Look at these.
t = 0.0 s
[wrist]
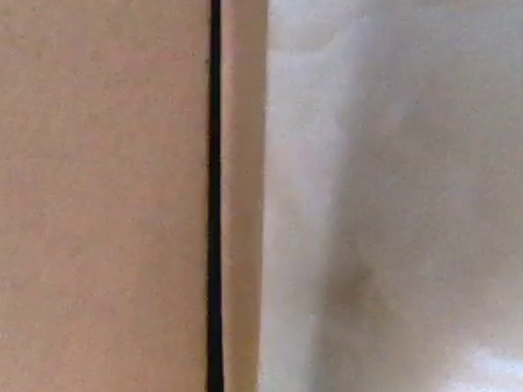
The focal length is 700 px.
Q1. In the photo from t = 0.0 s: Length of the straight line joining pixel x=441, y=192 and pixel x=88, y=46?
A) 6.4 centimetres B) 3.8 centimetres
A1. A

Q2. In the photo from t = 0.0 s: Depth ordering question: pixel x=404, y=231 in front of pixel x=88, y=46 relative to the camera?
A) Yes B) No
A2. B

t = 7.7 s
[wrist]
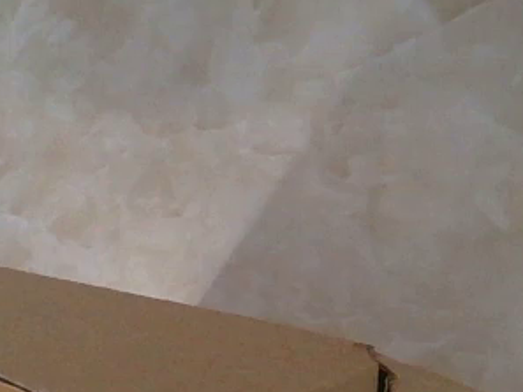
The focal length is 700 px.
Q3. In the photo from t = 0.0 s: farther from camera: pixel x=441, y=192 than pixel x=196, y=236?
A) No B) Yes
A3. B

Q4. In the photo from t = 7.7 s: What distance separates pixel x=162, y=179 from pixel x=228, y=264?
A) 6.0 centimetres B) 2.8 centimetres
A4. A

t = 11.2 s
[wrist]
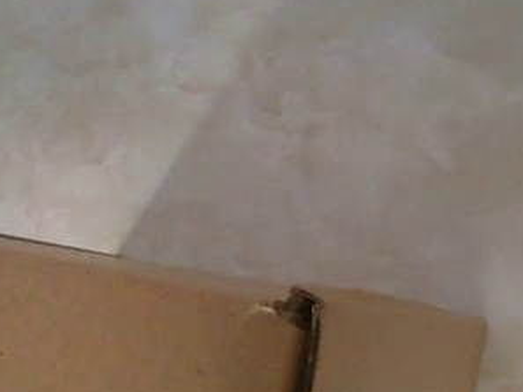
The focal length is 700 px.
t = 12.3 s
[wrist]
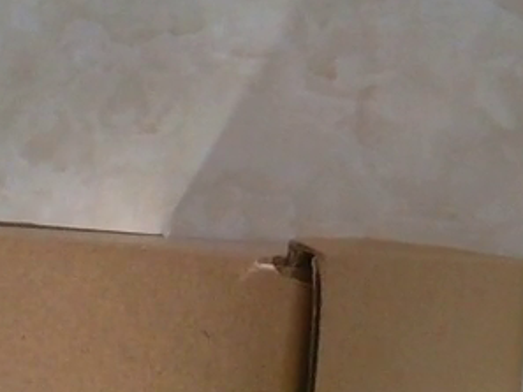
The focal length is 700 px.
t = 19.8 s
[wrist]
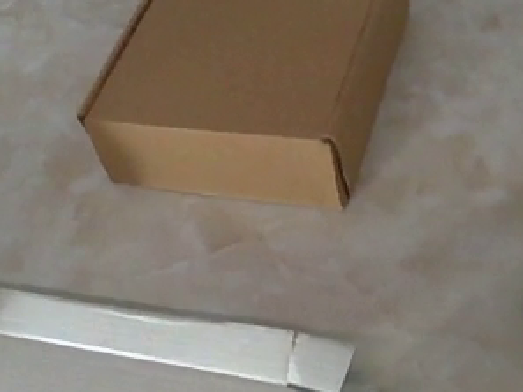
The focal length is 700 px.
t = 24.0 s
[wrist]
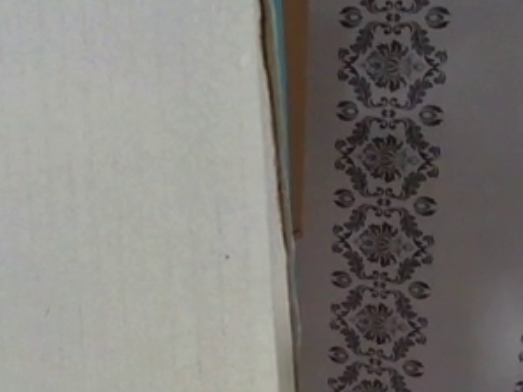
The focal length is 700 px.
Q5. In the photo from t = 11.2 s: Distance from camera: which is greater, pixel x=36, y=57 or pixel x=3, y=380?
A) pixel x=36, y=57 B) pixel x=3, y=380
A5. A

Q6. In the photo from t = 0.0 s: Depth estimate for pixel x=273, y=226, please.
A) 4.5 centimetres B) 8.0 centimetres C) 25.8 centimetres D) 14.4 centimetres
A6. D

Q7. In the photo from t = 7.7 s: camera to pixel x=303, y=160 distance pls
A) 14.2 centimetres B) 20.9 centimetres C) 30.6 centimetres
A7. C

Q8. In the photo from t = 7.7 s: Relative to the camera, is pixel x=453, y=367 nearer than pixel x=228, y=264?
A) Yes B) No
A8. A

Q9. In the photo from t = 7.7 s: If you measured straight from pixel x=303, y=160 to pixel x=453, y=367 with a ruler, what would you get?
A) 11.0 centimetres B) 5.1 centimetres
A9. A

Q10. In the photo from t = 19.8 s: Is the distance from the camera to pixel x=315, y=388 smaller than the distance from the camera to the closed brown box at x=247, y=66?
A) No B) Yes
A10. B

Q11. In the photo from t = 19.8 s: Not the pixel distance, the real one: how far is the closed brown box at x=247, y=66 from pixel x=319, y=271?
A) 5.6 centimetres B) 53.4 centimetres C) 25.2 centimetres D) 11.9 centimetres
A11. D

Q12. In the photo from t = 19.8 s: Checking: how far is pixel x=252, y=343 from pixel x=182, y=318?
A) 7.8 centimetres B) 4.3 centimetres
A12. B

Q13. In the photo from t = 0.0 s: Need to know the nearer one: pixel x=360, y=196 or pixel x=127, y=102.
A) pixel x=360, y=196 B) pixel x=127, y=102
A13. B

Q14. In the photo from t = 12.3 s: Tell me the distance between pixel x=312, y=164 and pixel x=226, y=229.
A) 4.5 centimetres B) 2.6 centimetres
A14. A

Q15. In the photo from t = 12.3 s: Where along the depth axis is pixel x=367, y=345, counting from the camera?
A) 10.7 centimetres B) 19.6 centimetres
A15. A

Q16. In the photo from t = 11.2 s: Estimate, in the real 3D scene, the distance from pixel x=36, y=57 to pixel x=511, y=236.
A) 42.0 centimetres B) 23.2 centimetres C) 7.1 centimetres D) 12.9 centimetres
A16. B

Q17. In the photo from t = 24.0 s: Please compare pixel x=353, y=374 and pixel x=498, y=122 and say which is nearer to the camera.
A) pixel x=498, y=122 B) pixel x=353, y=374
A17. A

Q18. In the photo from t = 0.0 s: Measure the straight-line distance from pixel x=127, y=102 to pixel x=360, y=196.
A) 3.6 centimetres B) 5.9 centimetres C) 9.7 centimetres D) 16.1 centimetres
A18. B

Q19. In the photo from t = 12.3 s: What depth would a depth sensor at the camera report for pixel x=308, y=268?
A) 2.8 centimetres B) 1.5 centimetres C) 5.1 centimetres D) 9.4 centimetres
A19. D

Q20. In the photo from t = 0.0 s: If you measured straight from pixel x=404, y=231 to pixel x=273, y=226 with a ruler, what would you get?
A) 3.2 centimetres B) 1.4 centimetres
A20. A

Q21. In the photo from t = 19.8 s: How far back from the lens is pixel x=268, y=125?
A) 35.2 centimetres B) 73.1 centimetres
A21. A

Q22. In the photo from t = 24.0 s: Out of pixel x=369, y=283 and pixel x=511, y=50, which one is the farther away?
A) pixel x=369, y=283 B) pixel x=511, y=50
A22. A

